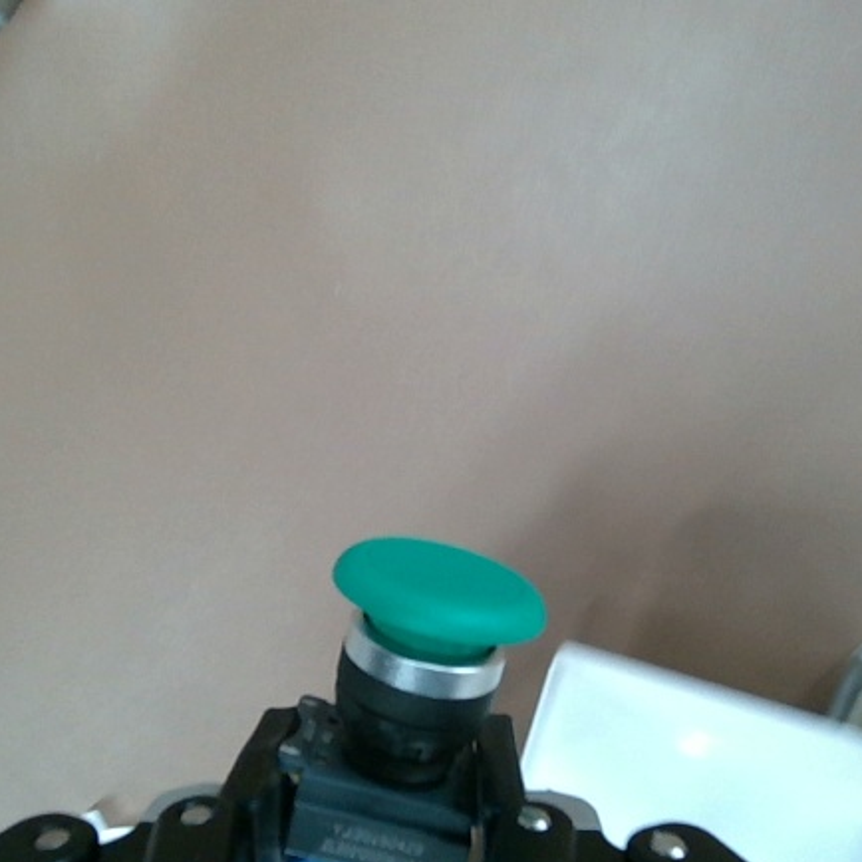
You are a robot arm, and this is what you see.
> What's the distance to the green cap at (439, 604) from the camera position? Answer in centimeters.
13.2
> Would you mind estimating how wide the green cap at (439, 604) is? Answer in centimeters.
3.8
